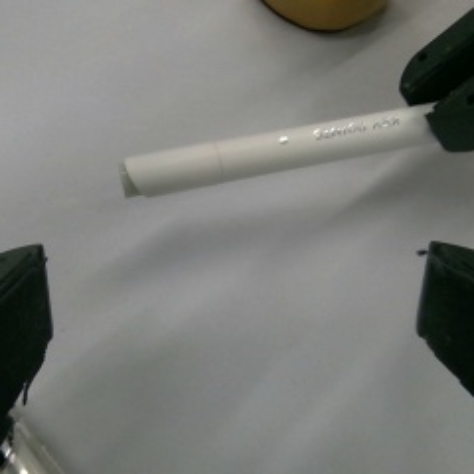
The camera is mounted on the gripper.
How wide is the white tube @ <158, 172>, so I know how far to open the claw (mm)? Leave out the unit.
11
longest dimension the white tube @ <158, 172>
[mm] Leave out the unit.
91
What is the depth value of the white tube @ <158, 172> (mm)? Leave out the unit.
120
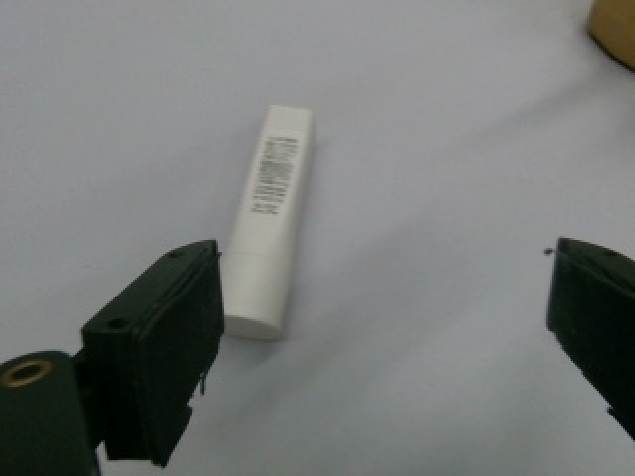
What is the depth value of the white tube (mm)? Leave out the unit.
139
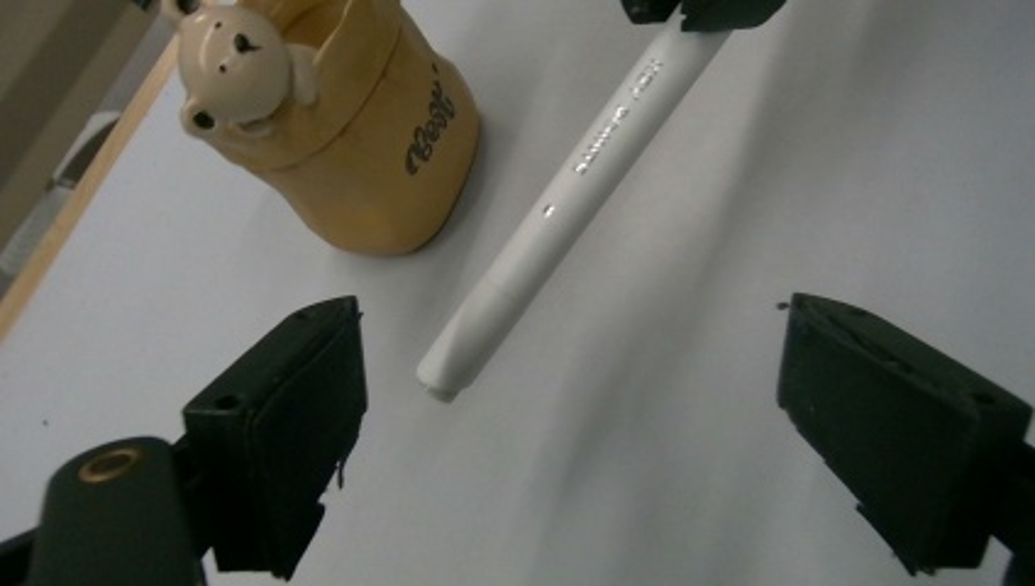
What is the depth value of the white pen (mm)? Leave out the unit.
107
